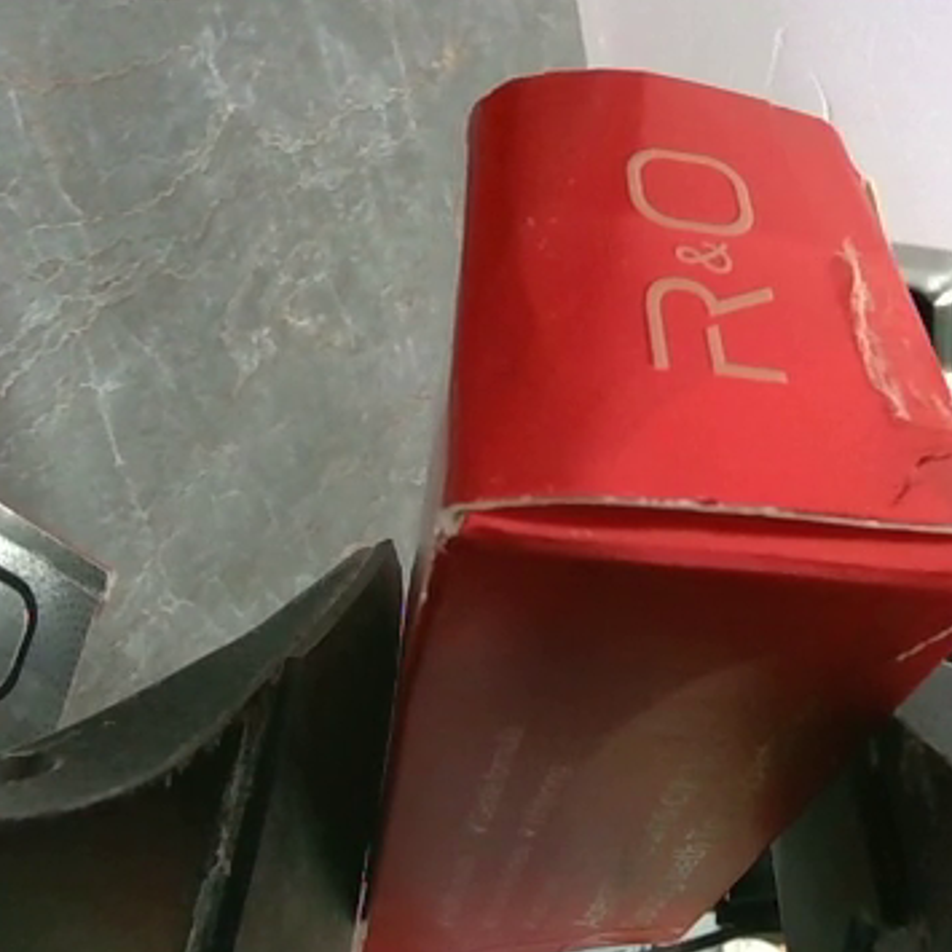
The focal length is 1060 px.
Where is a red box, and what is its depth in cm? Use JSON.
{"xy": [717, 526], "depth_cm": 6.9}
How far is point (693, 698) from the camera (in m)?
0.081
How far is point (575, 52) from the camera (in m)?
0.755
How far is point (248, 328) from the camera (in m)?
0.347
